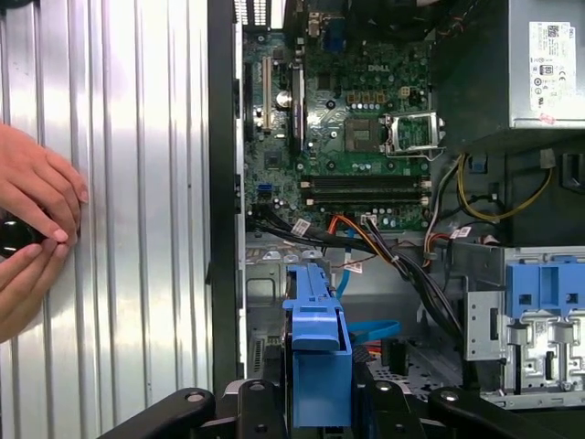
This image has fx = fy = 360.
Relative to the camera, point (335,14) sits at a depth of 40.0 cm.
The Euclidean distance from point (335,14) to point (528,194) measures 30.8 cm.
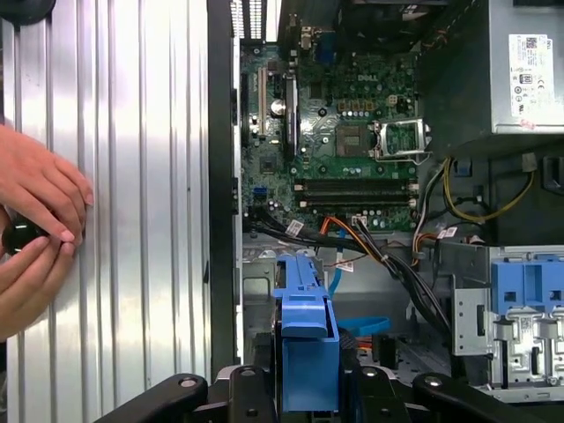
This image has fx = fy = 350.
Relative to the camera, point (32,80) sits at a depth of 45.1 cm.
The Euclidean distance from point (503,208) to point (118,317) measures 49.8 cm.
